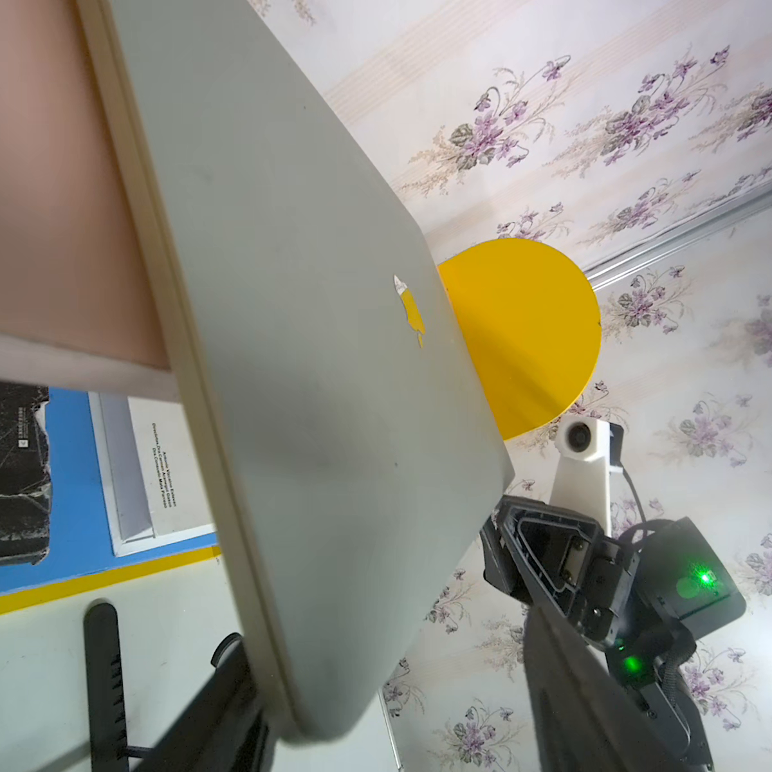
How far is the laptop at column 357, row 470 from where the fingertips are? 3.8 centimeters.
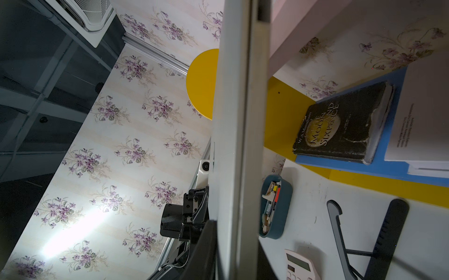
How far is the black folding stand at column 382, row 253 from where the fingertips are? 42.5 centimeters.
